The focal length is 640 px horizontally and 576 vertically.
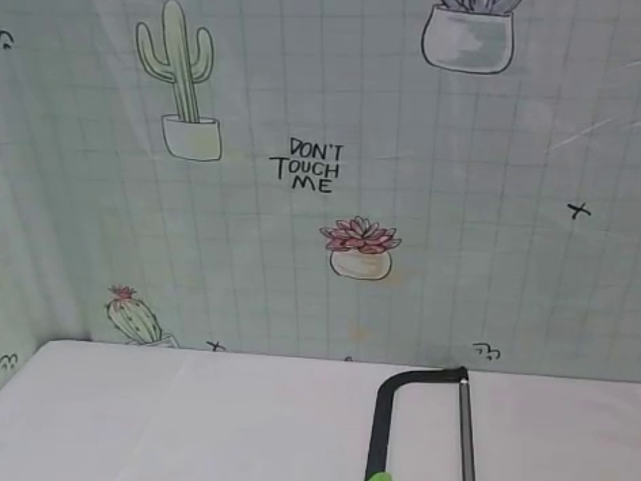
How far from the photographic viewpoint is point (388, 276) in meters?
0.686

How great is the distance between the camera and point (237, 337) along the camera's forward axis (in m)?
0.766

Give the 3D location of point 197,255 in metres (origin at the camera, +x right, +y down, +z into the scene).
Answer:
(-0.134, 0.020, 0.713)

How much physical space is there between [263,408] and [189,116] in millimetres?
340

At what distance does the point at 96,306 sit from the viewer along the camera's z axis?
0.778 meters

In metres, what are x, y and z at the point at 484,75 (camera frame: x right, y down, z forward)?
(0.144, -0.159, 0.560)

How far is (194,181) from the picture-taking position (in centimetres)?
66.8

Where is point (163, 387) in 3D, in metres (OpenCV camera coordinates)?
(-0.176, 0.183, 0.722)

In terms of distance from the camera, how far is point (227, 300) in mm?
739

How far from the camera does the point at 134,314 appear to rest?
773 mm

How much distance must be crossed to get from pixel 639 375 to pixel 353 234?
0.367 metres

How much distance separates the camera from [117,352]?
789mm

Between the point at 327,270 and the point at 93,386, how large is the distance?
303 millimetres

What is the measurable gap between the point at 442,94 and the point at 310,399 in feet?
1.237

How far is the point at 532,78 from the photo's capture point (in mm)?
553

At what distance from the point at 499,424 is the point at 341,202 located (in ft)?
0.985

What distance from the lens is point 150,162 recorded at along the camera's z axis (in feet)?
2.193
